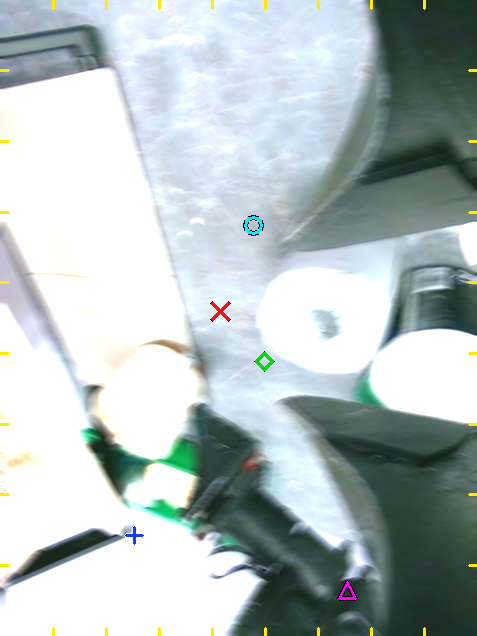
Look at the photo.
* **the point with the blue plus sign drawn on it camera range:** 82.7 cm
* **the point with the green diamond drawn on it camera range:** 52.5 cm
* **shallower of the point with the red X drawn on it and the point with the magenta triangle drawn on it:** The point with the magenta triangle drawn on it
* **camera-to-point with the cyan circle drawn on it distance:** 41.4 cm
